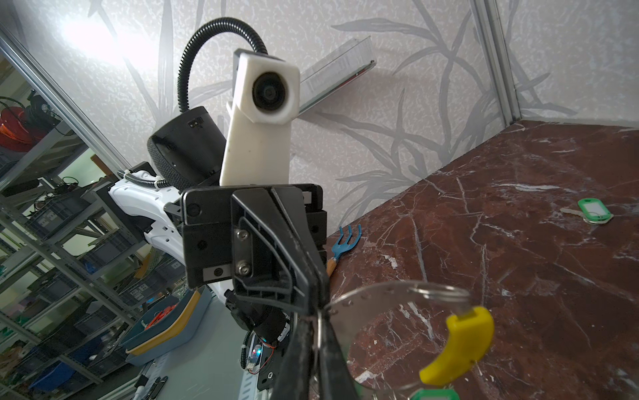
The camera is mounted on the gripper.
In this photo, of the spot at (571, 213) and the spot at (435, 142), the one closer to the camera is the spot at (571, 213).
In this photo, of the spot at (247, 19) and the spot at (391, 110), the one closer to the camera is the spot at (247, 19).
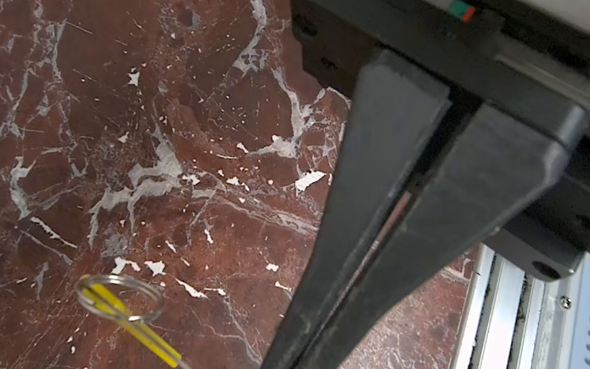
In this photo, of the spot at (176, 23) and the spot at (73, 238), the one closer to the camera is the spot at (73, 238).
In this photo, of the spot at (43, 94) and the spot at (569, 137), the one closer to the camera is the spot at (569, 137).
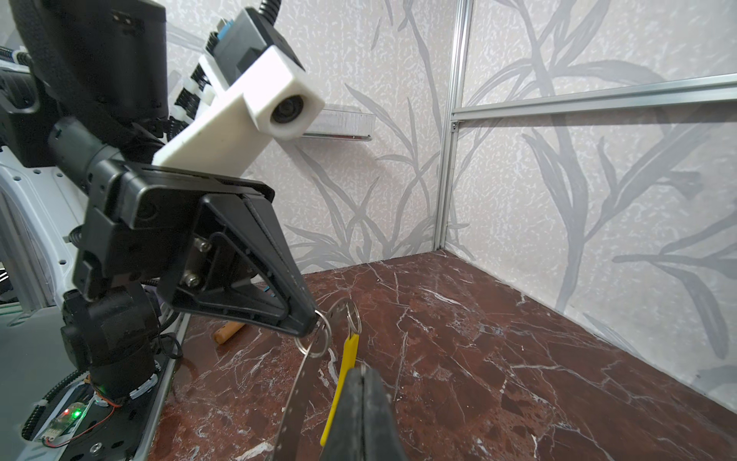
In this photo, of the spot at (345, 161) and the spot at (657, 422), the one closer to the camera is the spot at (657, 422).
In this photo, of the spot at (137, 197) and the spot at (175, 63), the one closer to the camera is the spot at (137, 197).
